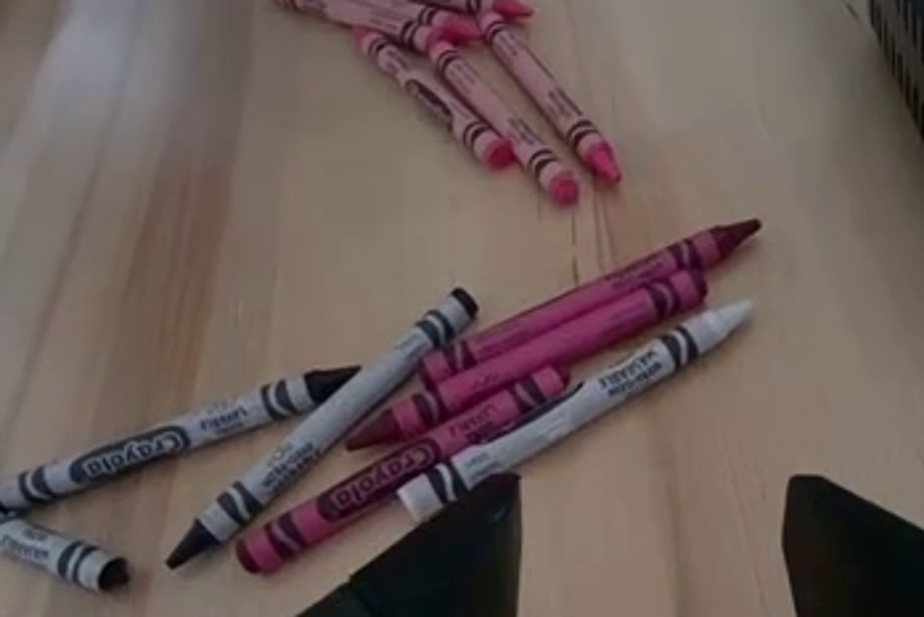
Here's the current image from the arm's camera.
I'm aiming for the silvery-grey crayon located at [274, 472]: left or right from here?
Left.
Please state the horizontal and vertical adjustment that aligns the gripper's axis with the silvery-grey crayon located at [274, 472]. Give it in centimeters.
8.0cm left / 3.2cm down.
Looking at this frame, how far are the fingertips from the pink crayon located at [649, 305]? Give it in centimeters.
10.0cm.
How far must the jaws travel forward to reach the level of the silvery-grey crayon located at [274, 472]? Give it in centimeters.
7.7cm.
